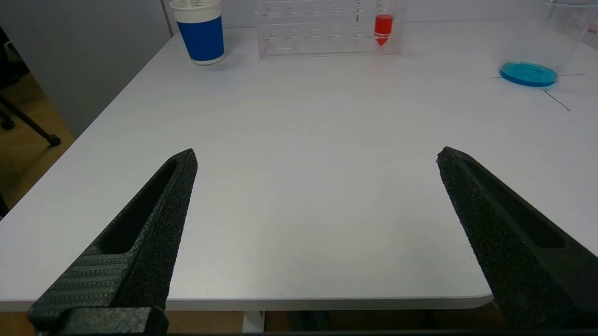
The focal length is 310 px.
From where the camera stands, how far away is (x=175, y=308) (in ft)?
0.732

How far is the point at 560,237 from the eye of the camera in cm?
7.7

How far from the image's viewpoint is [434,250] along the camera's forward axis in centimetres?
23.8

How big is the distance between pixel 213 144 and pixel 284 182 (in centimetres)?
10.7

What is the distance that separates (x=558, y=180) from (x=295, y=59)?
1.305 feet

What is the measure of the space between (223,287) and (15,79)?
10.769 feet

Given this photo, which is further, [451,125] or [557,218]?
[451,125]

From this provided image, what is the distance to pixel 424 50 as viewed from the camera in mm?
536

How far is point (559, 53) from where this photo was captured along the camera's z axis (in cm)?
39.0

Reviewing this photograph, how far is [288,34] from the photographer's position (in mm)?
554

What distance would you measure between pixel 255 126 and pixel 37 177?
1.889 meters

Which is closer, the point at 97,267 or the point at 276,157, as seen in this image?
the point at 97,267

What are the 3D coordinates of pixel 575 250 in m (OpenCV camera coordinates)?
(0.066, 0.020, 0.074)

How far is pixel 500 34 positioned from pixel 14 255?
780mm

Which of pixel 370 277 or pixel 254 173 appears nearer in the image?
pixel 370 277

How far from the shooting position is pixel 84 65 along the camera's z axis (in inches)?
32.52

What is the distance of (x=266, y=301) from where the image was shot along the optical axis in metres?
0.217

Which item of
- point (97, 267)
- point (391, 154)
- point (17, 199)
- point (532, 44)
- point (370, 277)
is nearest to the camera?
point (97, 267)

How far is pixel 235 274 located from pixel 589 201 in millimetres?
306

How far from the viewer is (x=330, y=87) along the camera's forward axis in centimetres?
44.4

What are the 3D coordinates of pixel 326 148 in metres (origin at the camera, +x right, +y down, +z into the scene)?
(0.030, -0.021, 0.336)

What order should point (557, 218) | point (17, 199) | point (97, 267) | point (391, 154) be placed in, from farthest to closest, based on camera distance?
point (17, 199) > point (391, 154) > point (557, 218) > point (97, 267)

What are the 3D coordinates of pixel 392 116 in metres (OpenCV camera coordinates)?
(0.115, -0.064, 0.380)
